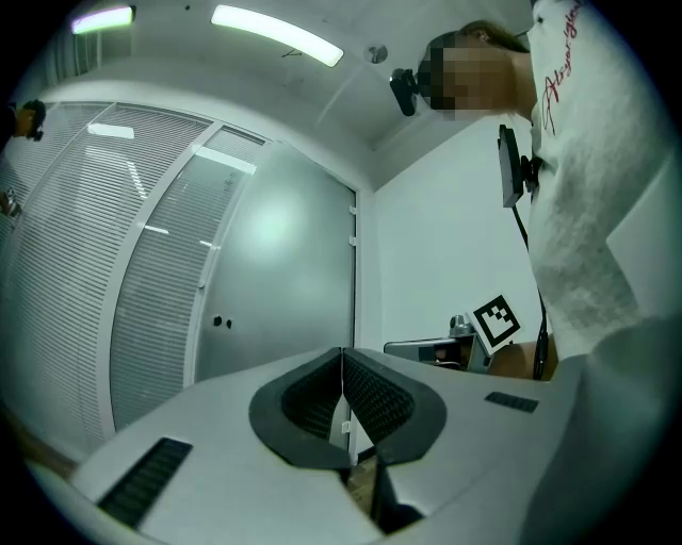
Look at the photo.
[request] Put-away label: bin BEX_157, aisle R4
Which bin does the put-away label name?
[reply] The label names bin BEX_157.
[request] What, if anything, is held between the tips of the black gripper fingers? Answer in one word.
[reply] Nothing
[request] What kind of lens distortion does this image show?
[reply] Strong fisheye distortion
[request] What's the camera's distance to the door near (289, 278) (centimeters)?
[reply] 84
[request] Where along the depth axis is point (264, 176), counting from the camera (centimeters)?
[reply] 89
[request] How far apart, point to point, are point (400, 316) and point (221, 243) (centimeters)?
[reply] 113
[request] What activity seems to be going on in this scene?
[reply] Recording a gripper demonstration
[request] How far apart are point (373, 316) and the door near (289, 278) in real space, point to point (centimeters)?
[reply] 64
